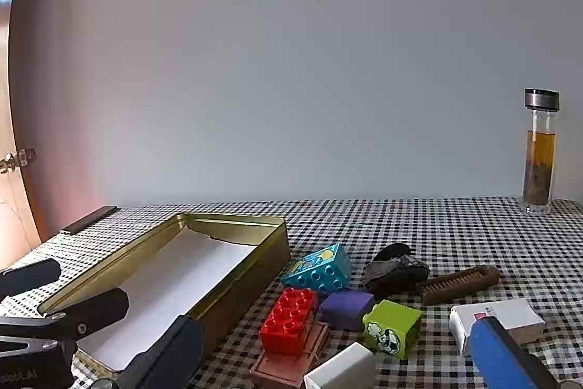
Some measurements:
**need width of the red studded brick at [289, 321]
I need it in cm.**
3.5 centimetres

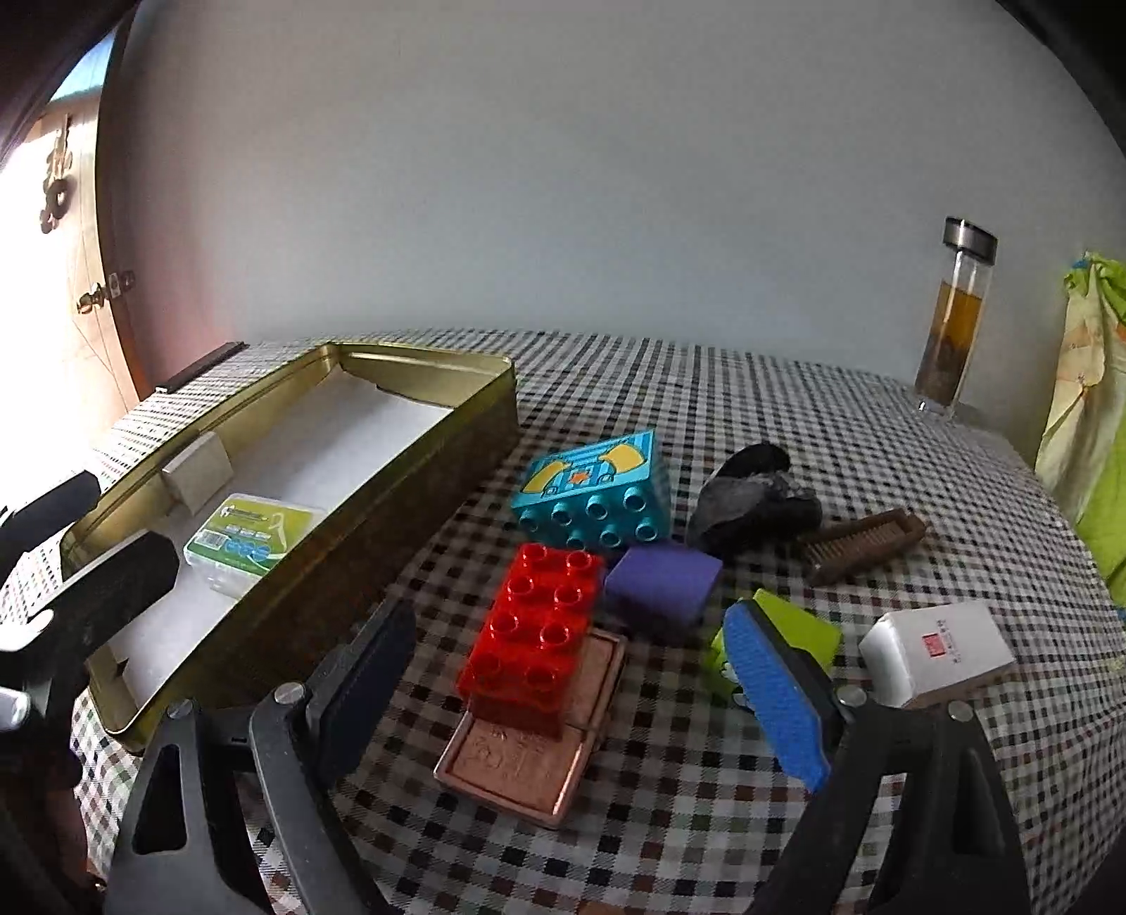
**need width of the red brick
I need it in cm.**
3.1 centimetres

